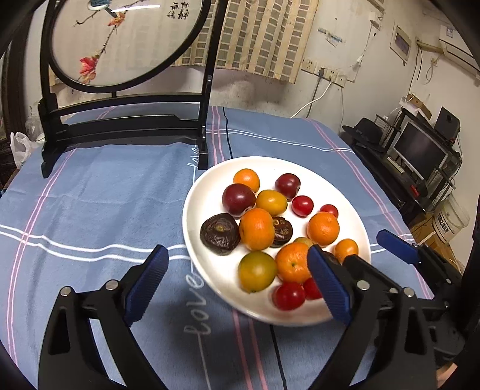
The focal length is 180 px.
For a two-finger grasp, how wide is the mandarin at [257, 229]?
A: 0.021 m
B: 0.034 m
B
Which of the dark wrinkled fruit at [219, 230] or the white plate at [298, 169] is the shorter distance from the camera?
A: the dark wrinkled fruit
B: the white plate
A
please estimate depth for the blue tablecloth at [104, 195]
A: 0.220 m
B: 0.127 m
A
